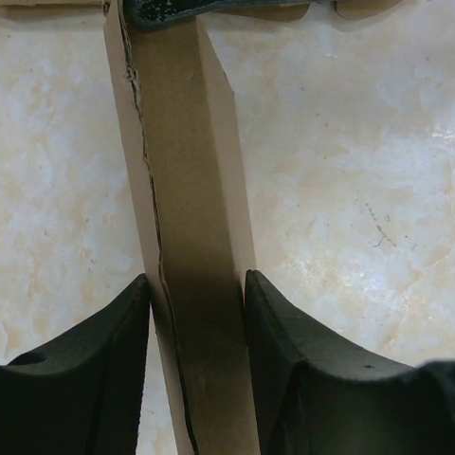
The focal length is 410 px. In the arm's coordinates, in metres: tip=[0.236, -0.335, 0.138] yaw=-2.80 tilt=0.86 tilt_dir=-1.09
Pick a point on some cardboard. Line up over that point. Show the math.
Cardboard: at (174, 103)
Where the gripper would land: (200, 280)
Offset right in the picture ≈ -0.006 m
Offset up in the picture ≈ 0.061 m
Picture right, in the arm's axes = (cos(yaw), sin(yaw)) = (cos(-2.80), sin(-2.80)) = (-0.942, -0.335)
Picture up, in the arm's axes = (-sin(yaw), cos(yaw)) = (0.335, -0.942)
Move = offset right × picture right + offset up × picture up = -0.006 × (-0.942, -0.335) + 0.061 × (0.335, -0.942) = (0.026, -0.055) m
New position = tip + move = (0.236, -0.335) + (0.026, -0.055) = (0.262, -0.390) m
Distance to move = √(0.026² + (-0.055)²) = 0.061 m
Lined up before the move (within 0.02 m)? 0.061 ≥ 0.02, so no
